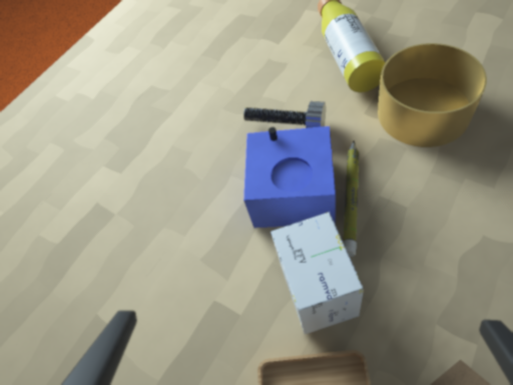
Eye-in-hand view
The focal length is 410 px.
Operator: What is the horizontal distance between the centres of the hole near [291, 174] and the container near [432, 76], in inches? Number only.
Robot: 7
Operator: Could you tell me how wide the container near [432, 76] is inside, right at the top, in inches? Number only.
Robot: 4
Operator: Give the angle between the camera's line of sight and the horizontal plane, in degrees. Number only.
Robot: 57
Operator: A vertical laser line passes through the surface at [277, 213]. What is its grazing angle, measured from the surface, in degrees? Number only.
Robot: 0
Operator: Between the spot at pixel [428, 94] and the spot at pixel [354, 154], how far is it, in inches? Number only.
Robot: 5
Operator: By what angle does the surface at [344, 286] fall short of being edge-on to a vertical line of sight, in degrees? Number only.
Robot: 90
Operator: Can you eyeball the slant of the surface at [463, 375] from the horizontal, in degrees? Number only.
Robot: 29
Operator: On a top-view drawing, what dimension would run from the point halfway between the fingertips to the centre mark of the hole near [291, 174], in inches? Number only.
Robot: 7
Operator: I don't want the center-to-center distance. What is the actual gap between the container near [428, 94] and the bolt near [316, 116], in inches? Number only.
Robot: 2
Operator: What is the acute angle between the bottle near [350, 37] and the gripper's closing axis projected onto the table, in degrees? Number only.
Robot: 76
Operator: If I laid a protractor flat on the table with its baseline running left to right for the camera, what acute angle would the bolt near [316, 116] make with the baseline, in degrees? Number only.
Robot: 14
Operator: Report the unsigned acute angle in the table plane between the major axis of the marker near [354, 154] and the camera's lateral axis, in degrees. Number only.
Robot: 81
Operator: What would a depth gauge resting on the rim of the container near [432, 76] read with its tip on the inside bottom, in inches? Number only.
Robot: 2
